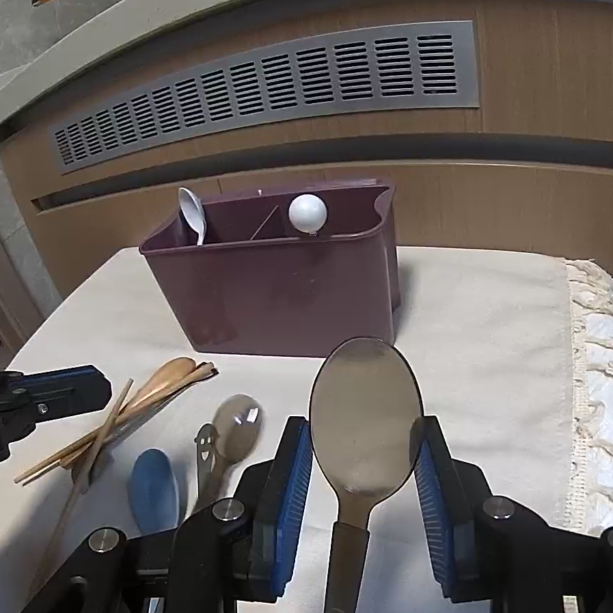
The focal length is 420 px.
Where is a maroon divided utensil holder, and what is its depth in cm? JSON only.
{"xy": [263, 287], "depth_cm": 28.5}
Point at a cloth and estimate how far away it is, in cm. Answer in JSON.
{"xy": [484, 333], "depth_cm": 31.4}
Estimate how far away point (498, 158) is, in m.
0.359
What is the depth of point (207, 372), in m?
0.324
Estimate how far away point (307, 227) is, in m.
0.237
